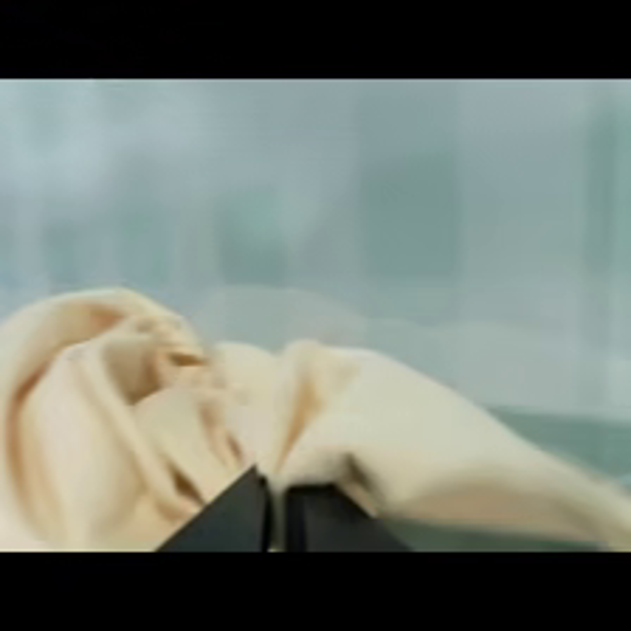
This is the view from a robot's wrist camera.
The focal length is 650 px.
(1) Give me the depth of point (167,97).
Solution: 32.1 cm
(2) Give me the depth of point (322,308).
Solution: 27.1 cm
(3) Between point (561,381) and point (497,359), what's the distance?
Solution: 2.2 cm
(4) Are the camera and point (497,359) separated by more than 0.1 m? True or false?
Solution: true
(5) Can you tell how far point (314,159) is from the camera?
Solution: 26.0 cm
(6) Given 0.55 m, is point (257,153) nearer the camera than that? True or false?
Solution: true
